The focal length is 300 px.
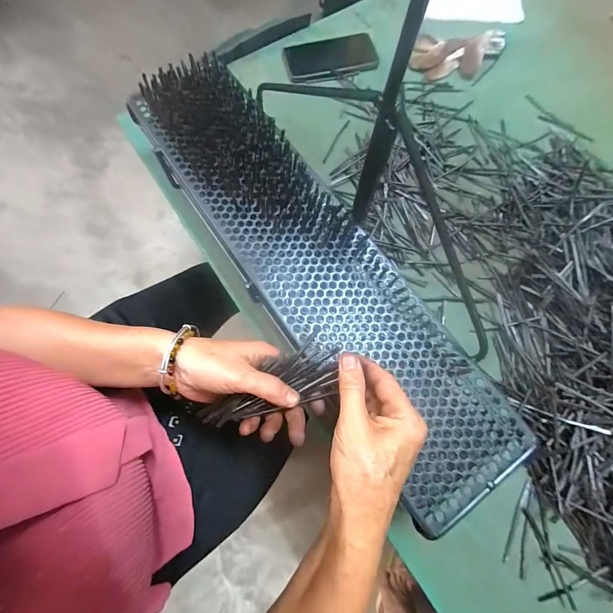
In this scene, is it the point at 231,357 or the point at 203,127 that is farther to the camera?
the point at 203,127

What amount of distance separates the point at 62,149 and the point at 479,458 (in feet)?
5.679

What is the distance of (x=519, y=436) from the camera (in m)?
0.299

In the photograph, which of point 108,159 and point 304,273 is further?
point 108,159

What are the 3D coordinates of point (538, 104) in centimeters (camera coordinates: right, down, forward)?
(42.3, -37.0, 55.1)

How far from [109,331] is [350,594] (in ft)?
0.933

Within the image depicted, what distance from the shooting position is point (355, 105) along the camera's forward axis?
503mm

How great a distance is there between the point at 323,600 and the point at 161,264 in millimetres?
1132

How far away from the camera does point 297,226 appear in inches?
13.93

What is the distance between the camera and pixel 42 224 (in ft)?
3.870

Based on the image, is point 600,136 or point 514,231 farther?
point 600,136

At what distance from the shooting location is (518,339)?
414 millimetres

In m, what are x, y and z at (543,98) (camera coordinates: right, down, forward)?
(0.434, -0.383, 0.553)

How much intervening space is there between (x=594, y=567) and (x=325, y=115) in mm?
705

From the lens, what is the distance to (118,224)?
1.149 metres

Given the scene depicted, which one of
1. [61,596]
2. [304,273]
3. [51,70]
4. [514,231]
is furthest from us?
[51,70]

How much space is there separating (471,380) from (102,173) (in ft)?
4.750

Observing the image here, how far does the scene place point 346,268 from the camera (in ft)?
1.122

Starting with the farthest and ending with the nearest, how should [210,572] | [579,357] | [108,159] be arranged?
1. [108,159]
2. [210,572]
3. [579,357]

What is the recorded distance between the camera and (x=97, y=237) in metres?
1.155

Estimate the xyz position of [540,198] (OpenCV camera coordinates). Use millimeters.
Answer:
(363, -168, 470)

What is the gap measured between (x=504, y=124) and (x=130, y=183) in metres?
1.207

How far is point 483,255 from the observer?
0.446m
